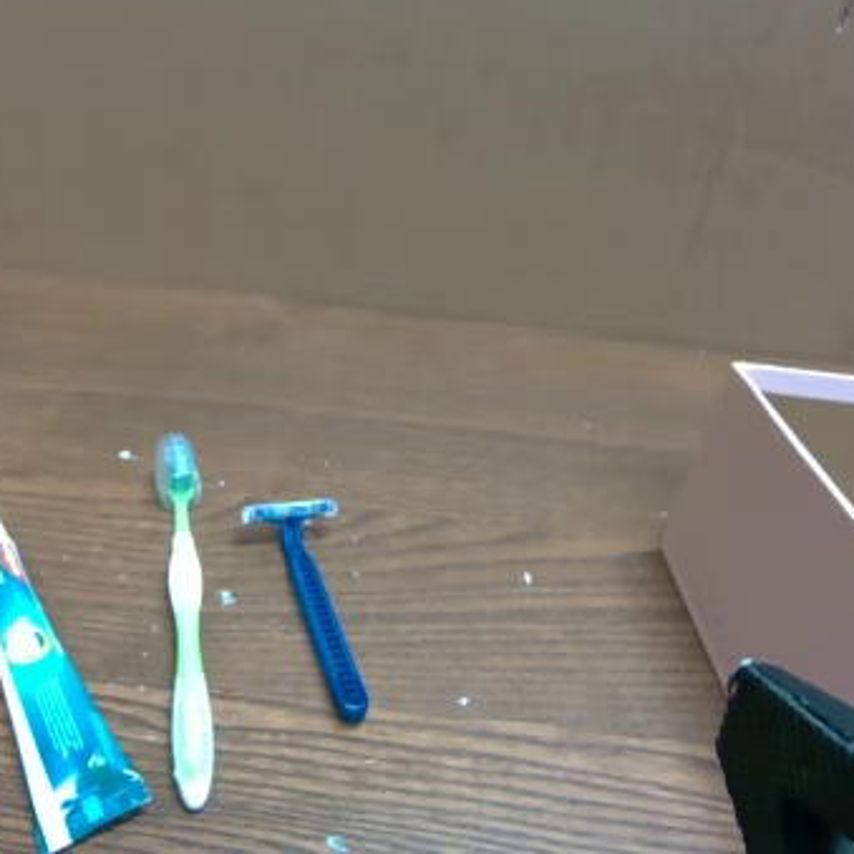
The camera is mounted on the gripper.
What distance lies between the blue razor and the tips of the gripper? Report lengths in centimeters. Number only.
27.8

